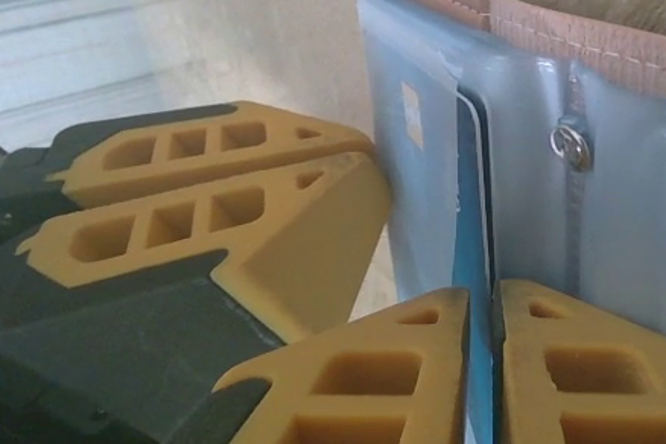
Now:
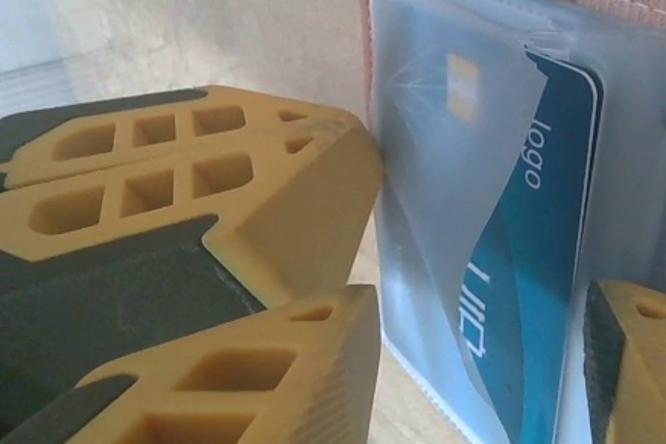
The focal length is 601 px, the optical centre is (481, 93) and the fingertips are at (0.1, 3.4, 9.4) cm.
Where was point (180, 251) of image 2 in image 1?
[191, 284]
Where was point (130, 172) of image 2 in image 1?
[158, 202]
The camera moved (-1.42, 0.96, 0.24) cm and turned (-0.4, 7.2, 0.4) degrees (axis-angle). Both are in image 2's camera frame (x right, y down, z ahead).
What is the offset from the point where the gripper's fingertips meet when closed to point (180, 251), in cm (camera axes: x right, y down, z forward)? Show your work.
In image 1: (191, 284)
Lens distortion: small
Without the rotation = (191, 284) rotated by (0.4, -7.2, -0.4) degrees = (94, 296)
Shift in x = 94 − 180 = -86 px
Pixels from centre = 94 − 481 = -387 px
Depth = (focal length × move right − pixels from centre × move ahead) / shift = (601 × (-1.42) − (-387) × 0.24) / (-86) = (-853.42 − (-92.88)) / (-86) = -760.54 / (-86) = 8.8 cm
Right of the camera = (x − centre x) × depth / focal length = (180 − 481) × 8.8 / 601 = -4.4 cm
Down from the camera = (y − centre y) × depth / focal length = (251 − 93) × 8.8 / 601 = 2.3 cm
Offset = (right, down, depth) − fingertips = (-4.4, 2.3, 8.8) − (0.1, 3.4, 9.4) = (-4.5, -1.1, -0.6) cm
Is that point where the fingertips would close? maybe
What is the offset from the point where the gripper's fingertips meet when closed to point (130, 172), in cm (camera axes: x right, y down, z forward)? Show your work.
In image 1: (158, 202)
Lens distortion: small
Without the rotation = (158, 202) rotated by (0.4, -7.2, -0.4) degrees = (54, 209)
Shift in x = 54 − 130 = -76 px
Pixels from centre = 54 − 481 = -427 px
Depth = (focal length × move right − pixels from centre × move ahead) / shift = (601 × (-1.42) − (-427) × 0.24) / (-76) = (-853.42 − (-102.48)) / (-76) = -750.94 / (-76) = 9.9 cm
Right of the camera = (x − centre x) × depth / focal length = (130 − 481) × 9.9 / 601 = -5.8 cm
Down from the camera = (y − centre y) × depth / focal length = (172 − 93) × 9.9 / 601 = 1.3 cm
Offset = (right, down, depth) − fingertips = (-5.8, 1.3, 9.9) − (0.1, 3.4, 9.4) = (-5.9, -2.1, 0.5) cm
Is that point where the fingertips would close? no
